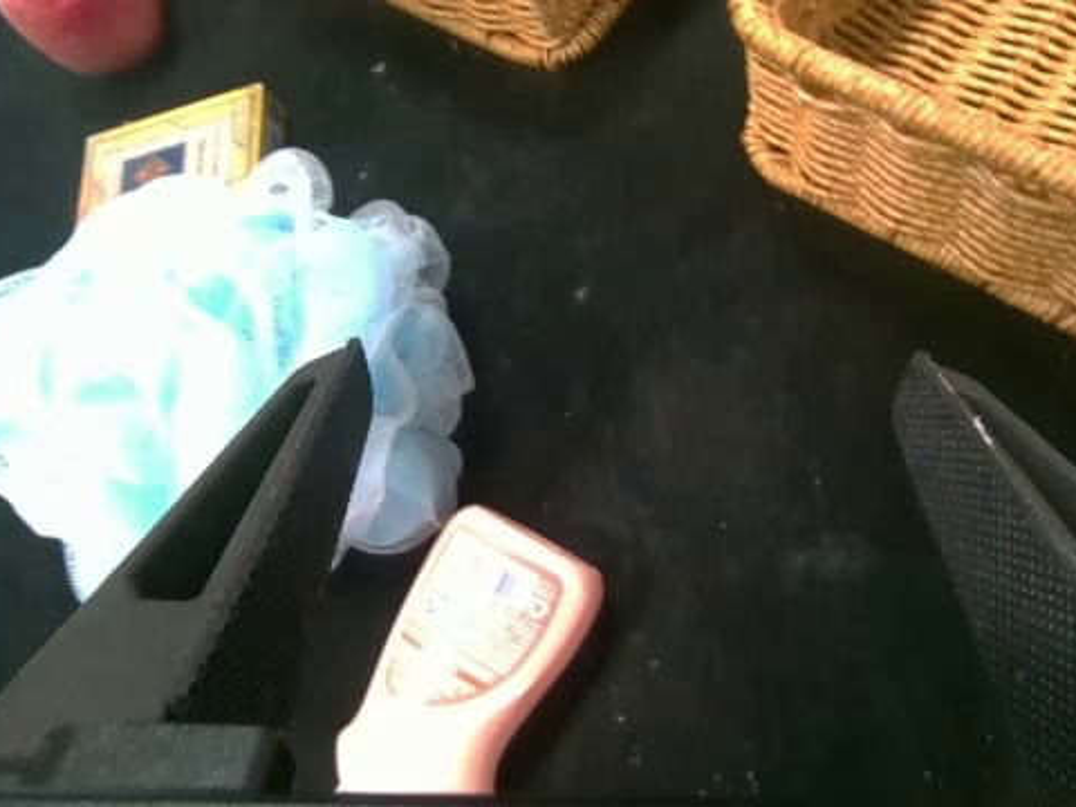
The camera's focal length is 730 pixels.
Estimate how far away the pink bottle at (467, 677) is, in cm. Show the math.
Physical size ≈ 5.1 cm
Edge pixels: (388, 638), (533, 710)
Apparent size = √((533 - 388)² + (710 - 638)²) = 162 px
Depth = focal length · physical size / apparent size = 730 · 5.1 / 162 = 23.0 cm
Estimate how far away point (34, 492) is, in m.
0.193
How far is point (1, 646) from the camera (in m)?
0.282
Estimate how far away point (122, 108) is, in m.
0.370
